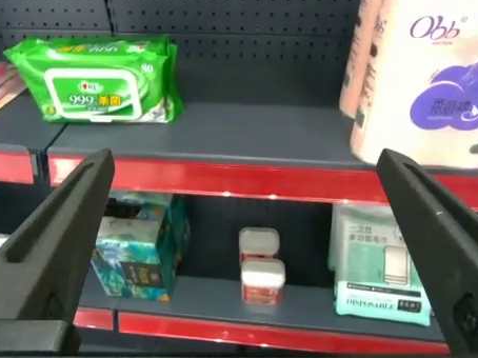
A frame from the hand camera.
To hold on to the green wipes pack for as long as possible while panning, which way should the camera go, left or right?
Answer:
Left
For the green wipes pack to come early in a sideways sweep across the picture, which side should the sweep start on, left or right?
Answer:
Left
